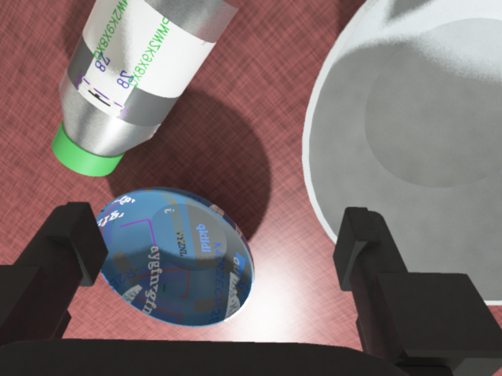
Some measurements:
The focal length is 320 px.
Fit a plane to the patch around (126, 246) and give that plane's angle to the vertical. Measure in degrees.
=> 46
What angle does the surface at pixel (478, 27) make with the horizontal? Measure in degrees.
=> 0
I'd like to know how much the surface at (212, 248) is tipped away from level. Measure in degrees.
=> 0
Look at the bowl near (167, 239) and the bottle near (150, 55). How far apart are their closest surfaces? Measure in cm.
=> 1.2
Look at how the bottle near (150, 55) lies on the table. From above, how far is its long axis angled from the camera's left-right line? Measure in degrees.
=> 51
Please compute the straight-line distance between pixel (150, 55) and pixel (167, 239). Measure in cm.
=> 11.7
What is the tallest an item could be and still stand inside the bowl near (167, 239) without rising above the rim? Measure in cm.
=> 2.5
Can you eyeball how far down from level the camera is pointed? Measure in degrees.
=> 61
